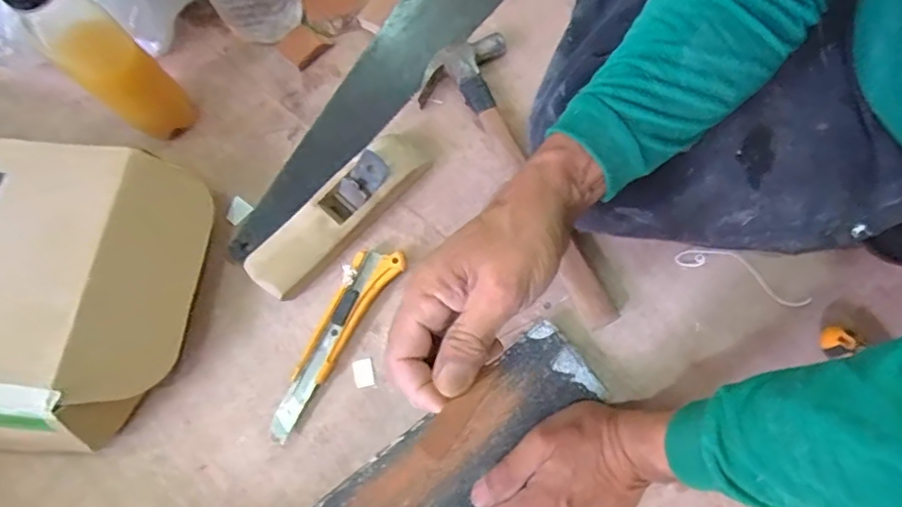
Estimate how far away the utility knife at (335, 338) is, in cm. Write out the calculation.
Edges: (401, 251), (271, 438)
Physical size parallel to the image plane: about 19.4 cm
Apparent size = sqrt((401 - 271)^2 + (438 - 251)^2) = 228 px
Focal length: about 550 px
Depth = focal length * physical size / apparent size = 550 * 19.4 / 228 = 46.8 cm
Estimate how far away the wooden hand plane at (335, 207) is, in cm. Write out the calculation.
Edges: (258, 285), (415, 141)
Physical size parallel to the image plane: about 19.1 cm
Apparent size = sqrt((415 - 258)^2 + (285 - 141)^2) = 213 px
Depth = focal length * physical size / apparent size = 550 * 19.1 / 213 = 49.3 cm
